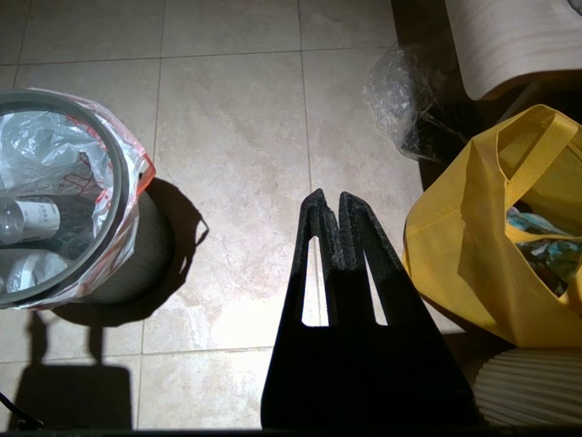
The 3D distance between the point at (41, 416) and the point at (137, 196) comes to 44.3 cm.
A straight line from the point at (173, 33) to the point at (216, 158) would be 32.9 cm long.
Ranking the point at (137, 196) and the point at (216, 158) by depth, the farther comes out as the point at (216, 158).
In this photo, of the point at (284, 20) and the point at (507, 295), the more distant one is the point at (284, 20).
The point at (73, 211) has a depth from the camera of 46.7 cm.
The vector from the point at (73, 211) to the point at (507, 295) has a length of 54.9 cm.
